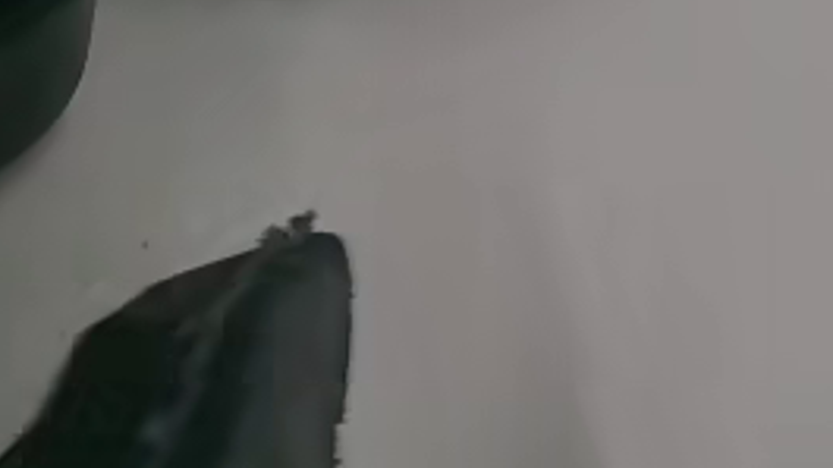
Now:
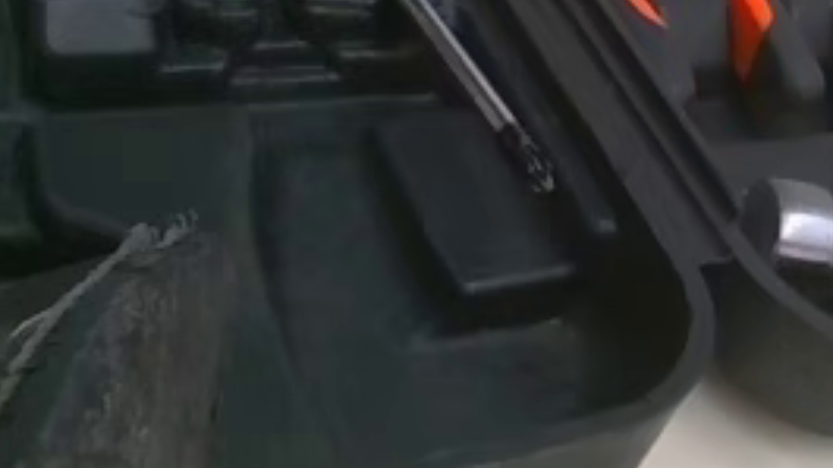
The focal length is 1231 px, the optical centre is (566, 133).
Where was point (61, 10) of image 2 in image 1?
out of view
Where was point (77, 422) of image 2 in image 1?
on the gripper
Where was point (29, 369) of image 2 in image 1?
on the gripper
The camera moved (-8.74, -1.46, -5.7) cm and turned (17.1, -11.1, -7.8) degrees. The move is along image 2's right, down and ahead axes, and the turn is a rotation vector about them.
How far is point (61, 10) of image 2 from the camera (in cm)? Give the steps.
In image 1: out of view, so can't triangulate
Depth by eye ≈ 21.4 cm
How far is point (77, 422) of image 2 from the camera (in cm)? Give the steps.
In image 1: it moves with the camera, so can't triangulate
Depth by eye ≈ 6.8 cm
